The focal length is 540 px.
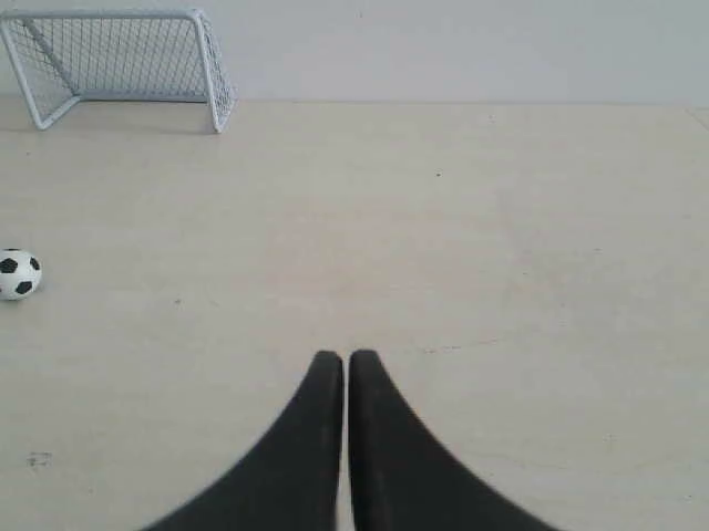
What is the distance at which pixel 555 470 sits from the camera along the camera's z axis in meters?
0.29

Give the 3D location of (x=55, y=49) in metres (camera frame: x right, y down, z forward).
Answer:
(-0.330, -0.215, 0.613)

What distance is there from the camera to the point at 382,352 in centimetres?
35.1

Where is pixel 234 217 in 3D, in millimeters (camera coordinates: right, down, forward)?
(-102, -22, 471)

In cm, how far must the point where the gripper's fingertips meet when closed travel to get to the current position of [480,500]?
5.8

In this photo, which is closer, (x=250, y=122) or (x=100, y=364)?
(x=100, y=364)

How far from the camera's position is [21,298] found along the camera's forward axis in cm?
39.2

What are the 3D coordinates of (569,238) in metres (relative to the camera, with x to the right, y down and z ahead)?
(0.177, -0.003, 0.447)

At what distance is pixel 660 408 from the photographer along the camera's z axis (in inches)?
12.51

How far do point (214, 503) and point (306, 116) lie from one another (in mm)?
601

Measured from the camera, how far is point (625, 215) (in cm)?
47.3

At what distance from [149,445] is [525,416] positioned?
0.21 metres

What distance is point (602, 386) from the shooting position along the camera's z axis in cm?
33.1

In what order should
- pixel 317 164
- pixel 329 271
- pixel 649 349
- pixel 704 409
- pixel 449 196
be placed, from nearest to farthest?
1. pixel 704 409
2. pixel 649 349
3. pixel 329 271
4. pixel 449 196
5. pixel 317 164

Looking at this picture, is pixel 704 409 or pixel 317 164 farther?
pixel 317 164

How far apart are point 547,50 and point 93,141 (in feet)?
1.66

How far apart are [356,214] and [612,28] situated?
1.197ft

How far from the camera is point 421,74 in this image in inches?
25.15

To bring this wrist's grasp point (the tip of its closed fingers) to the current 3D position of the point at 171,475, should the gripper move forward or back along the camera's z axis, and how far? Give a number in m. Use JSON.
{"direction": "forward", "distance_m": 0.167}

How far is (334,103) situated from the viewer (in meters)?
0.67

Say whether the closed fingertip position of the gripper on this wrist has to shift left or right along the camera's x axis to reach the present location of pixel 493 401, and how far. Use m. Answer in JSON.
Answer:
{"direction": "right", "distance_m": 0.083}

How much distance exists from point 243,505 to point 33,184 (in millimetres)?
541

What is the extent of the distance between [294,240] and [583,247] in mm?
232

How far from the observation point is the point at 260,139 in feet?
1.93

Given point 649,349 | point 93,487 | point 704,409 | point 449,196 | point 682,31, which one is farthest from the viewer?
point 682,31

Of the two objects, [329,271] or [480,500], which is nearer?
[480,500]

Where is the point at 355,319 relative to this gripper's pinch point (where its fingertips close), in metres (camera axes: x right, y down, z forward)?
(0.002, 0.021, 0.254)
